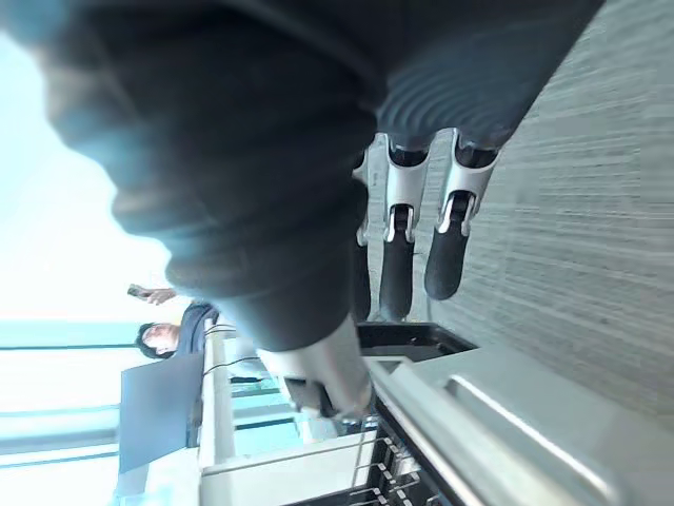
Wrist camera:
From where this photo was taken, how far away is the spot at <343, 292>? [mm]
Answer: ~76 mm
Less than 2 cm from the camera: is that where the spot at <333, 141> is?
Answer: No
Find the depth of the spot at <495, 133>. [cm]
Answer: ~9.5 cm
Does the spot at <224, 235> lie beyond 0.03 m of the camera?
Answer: Yes
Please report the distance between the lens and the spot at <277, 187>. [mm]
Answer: ~57 mm
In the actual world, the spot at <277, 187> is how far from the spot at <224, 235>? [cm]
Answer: ~1.4 cm
